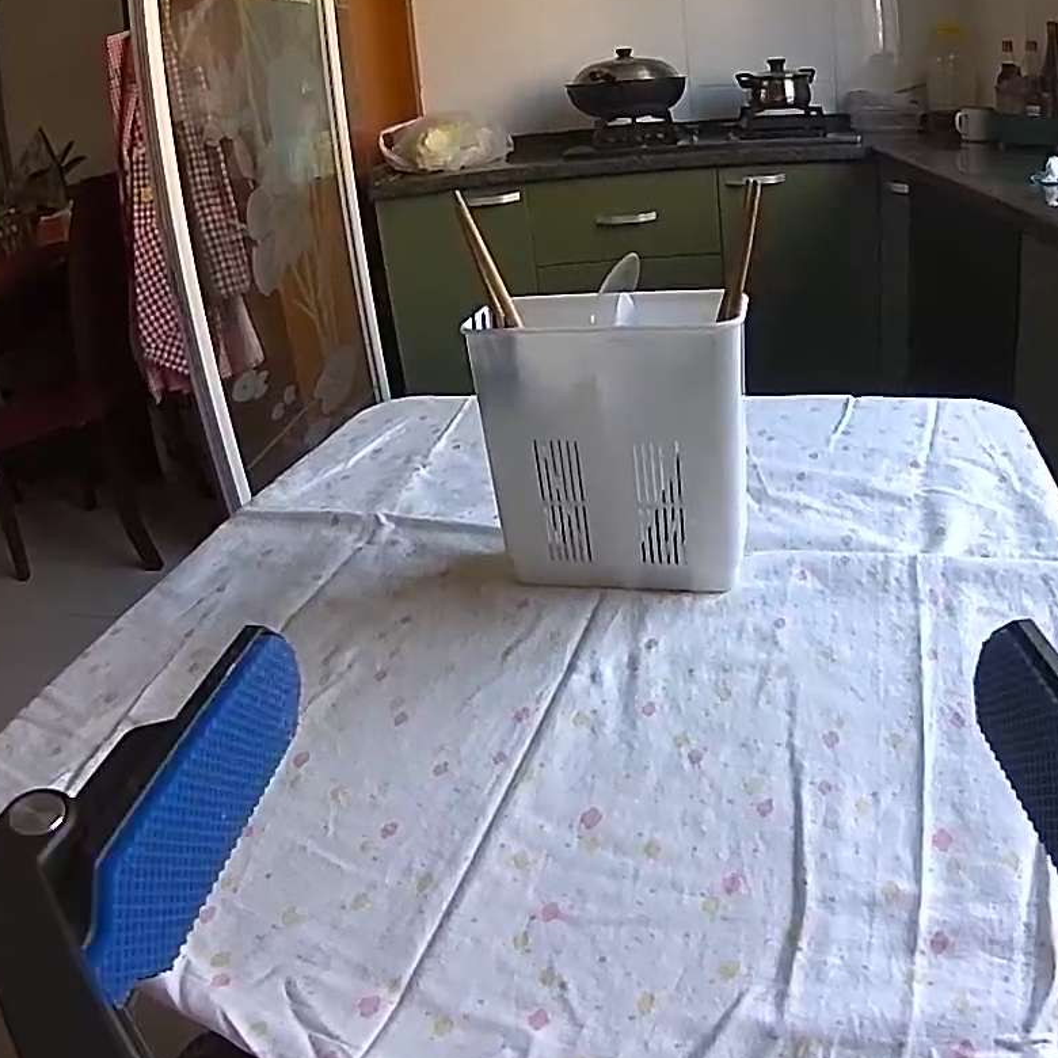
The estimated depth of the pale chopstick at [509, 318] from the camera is eighteen inches.
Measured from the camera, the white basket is seventeen inches away.
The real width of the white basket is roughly five inches.
